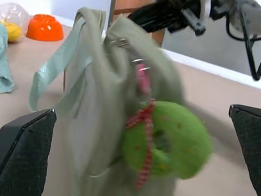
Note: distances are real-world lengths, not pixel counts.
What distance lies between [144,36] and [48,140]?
4.80 inches

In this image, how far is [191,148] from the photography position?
0.17 m

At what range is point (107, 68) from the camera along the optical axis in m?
0.17

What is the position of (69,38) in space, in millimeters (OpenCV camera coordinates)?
(-64, -62, 260)

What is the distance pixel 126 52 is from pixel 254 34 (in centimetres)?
26.5

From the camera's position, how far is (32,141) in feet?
0.25

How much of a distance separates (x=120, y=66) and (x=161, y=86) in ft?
0.12

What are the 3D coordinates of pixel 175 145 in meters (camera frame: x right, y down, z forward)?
(0.030, 0.032, 0.168)

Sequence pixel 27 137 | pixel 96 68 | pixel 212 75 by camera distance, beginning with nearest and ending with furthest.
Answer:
pixel 27 137, pixel 96 68, pixel 212 75

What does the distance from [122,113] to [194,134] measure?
4.9 cm

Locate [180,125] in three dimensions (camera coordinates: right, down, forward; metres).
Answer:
(0.033, 0.018, 0.167)

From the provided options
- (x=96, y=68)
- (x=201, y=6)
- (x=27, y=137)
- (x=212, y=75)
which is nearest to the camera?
(x=27, y=137)

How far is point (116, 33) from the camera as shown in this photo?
185mm

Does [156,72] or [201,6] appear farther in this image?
[201,6]

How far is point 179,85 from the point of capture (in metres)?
0.19

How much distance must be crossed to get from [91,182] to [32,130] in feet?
0.40

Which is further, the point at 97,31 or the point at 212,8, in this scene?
the point at 212,8

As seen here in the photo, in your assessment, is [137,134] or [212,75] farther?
[212,75]

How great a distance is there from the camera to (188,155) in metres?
0.17

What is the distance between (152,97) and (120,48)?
0.04 m

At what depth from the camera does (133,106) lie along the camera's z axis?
6.99 inches

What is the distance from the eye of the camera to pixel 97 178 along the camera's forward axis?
0.610ft

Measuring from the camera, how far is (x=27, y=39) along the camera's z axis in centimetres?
65.7
